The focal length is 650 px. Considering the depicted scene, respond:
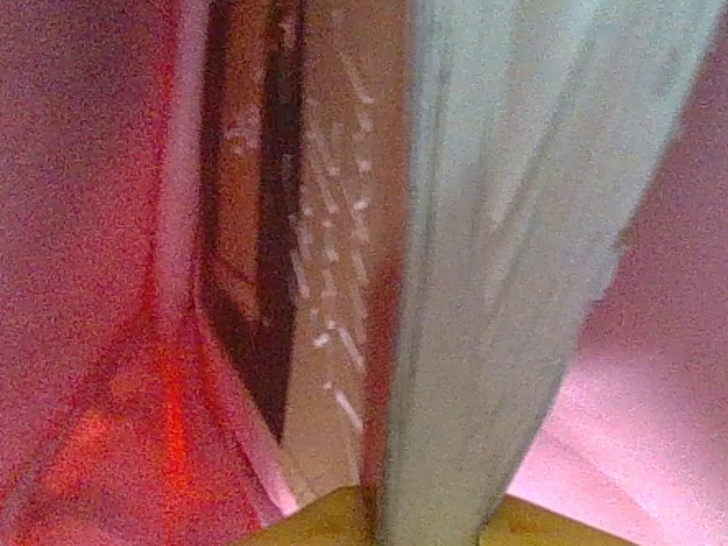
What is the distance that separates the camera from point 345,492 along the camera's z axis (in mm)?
90

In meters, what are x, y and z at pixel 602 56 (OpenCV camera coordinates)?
(0.030, -0.027, 0.080)

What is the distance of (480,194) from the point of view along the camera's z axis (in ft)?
0.242

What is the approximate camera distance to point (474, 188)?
2.88 inches

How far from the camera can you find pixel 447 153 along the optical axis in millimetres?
72

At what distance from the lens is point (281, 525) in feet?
0.263

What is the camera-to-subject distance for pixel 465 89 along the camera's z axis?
0.072 metres

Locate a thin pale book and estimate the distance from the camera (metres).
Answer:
(541,160), 0.077 metres

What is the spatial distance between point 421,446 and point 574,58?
1.96 inches

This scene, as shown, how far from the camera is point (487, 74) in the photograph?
0.073 m

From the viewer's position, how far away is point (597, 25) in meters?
0.078

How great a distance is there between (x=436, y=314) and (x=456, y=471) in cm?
1.9

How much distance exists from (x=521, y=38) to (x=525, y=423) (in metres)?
0.047

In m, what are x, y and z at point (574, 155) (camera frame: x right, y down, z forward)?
(0.026, -0.015, 0.080)

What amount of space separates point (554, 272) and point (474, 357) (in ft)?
0.053
